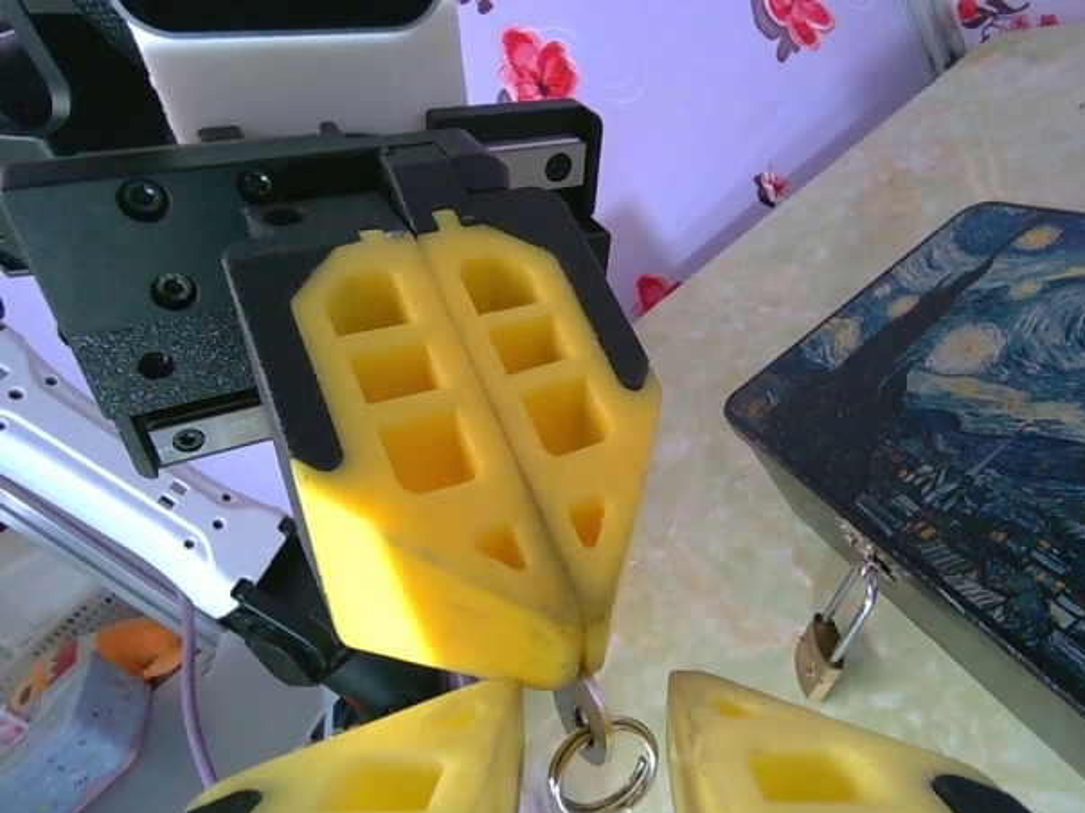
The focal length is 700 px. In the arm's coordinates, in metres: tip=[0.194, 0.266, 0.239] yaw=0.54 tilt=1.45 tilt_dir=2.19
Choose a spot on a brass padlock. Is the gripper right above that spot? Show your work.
Brass padlock: at (821, 648)
Where the gripper would land: (594, 707)
Gap right in the picture ≈ -0.006 m, ignoring height (the point only appears right of the landing spot because of the viewpoint)
Gap up in the picture ≈ 0.150 m
Picture right, in the arm's axes = (cos(yaw), sin(yaw)) = (cos(0.54), sin(0.54)) = (0.858, 0.514)
Picture up, in the arm's axes = (-sin(yaw), cos(yaw)) = (-0.514, 0.858)
Move = gap right · picture right + gap up · picture up = -0.006 · (0.858, 0.514) + 0.150 · (-0.514, 0.858) = (-0.082, 0.126) m
New position = tip + move = (0.194, 0.266) + (-0.082, 0.126) = (0.112, 0.392) m
Distance to move = √((-0.082)² + 0.126²) = 0.150 m
Lined up (within 0.02 m)? 0.150 ≥ 0.02, so no
